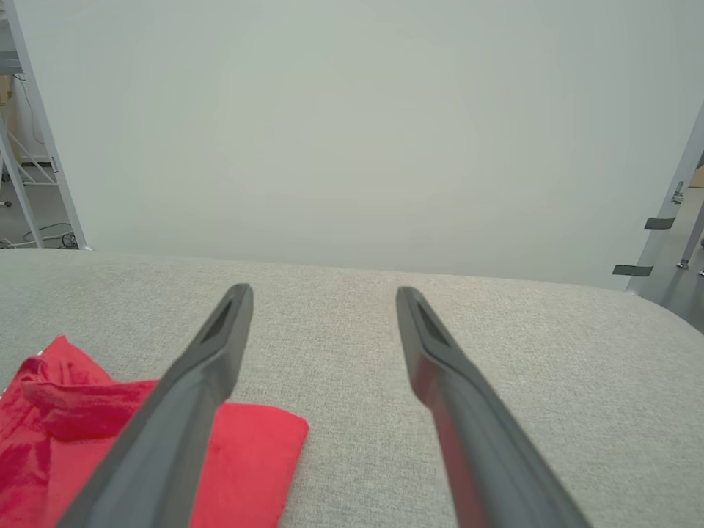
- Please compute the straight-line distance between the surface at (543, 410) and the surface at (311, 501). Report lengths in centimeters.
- The straight-line distance between the surface at (543, 410) and the surface at (311, 501) is 18.7 centimeters.
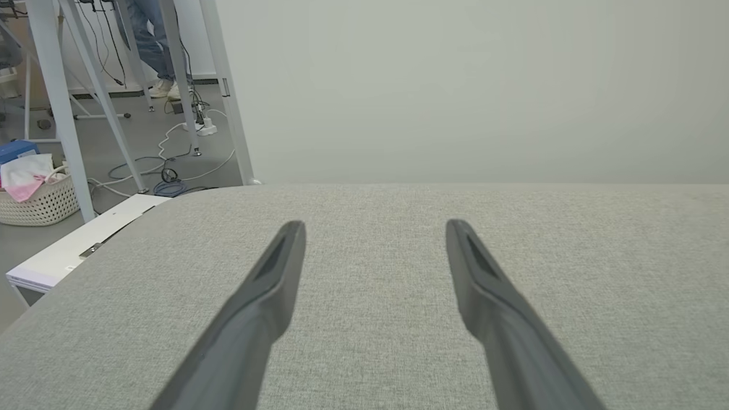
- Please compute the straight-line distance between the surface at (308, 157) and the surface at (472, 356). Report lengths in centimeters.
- The straight-line distance between the surface at (308, 157) and the surface at (472, 356) is 57.0 centimeters.
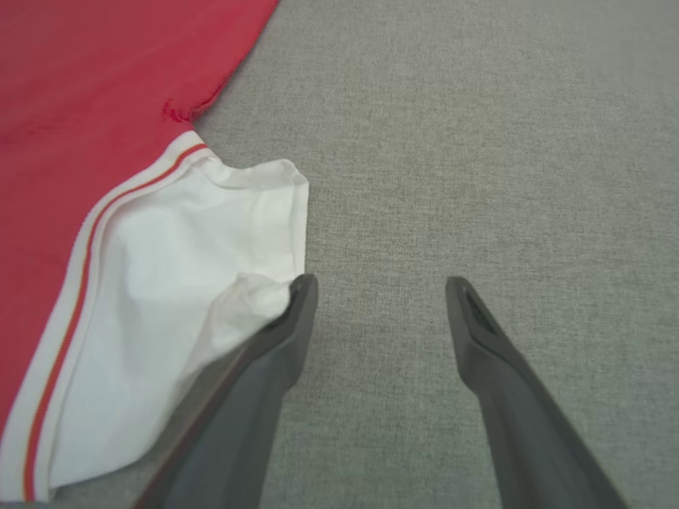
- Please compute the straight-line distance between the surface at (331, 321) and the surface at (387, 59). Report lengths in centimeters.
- The straight-line distance between the surface at (331, 321) and the surface at (387, 59) is 16.4 centimeters.
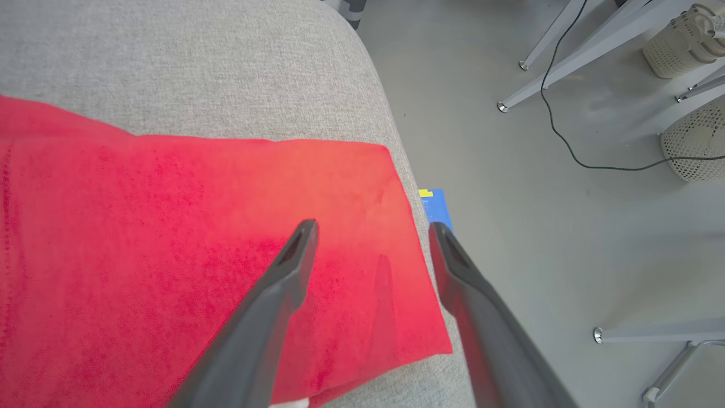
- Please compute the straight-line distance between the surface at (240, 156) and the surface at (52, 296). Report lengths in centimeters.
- The straight-line distance between the surface at (240, 156) and the surface at (52, 296) is 11.2 centimeters.
